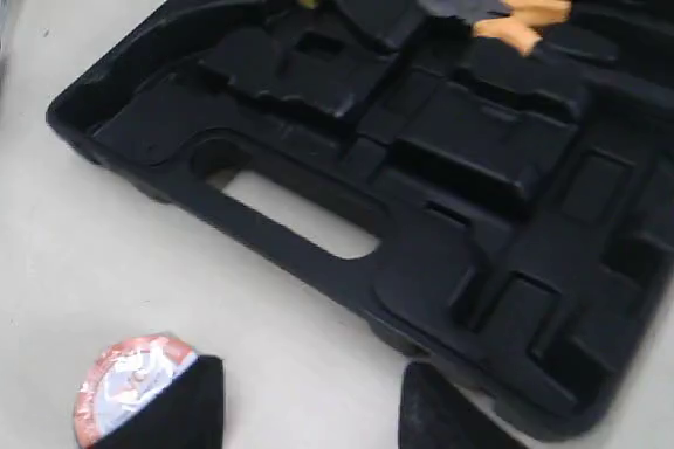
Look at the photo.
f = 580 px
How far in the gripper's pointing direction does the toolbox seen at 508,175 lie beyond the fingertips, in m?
0.132 m forward.
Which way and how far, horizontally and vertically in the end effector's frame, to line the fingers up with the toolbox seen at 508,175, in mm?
The gripper should go 85 mm right and 23 mm up.
